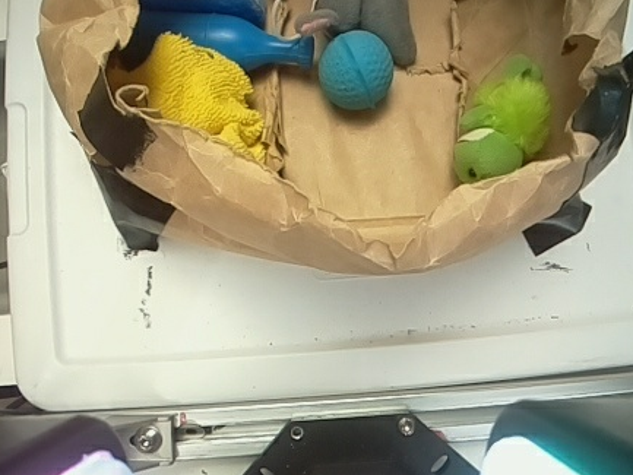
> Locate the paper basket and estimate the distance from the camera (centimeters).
(x=329, y=234), 15.3cm
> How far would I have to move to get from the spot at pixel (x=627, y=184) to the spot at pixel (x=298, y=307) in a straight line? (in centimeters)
approx. 21.0cm
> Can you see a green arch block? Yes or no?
no
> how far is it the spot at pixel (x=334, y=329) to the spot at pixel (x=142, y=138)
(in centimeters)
approx. 15.8cm
